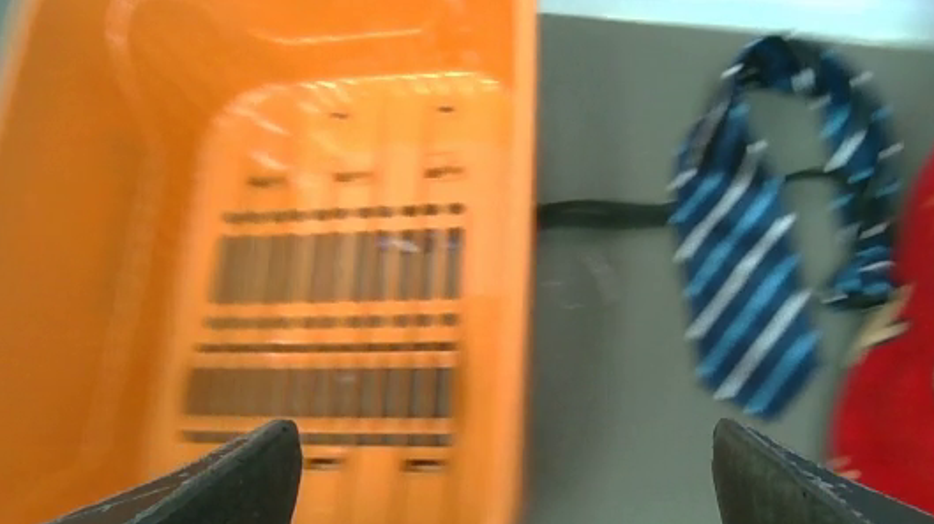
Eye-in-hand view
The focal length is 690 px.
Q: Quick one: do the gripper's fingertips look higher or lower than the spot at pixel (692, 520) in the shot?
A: The gripper's fingertips are higher in the shot.
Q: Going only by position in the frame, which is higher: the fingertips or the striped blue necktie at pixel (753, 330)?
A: The striped blue necktie at pixel (753, 330) is higher in the frame.
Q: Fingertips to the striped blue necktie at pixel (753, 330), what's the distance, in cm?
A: The Euclidean distance from the gripper fingertips to the striped blue necktie at pixel (753, 330) is 30.5 centimetres.
